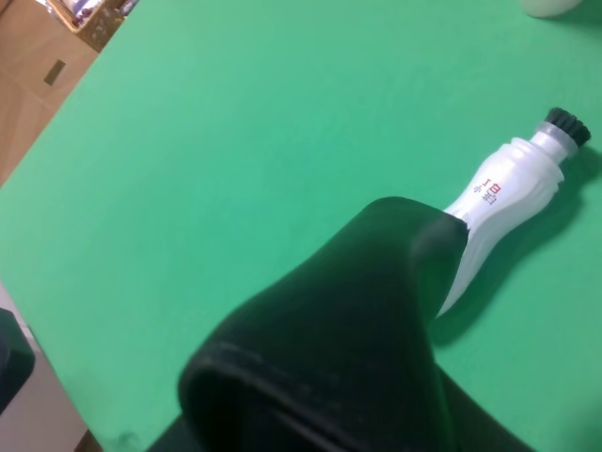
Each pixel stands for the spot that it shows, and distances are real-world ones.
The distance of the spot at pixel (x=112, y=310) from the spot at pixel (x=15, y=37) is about 271 cm.
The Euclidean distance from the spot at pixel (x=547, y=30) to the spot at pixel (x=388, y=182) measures 15 cm.
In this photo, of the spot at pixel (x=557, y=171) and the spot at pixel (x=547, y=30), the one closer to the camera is the spot at pixel (x=557, y=171).
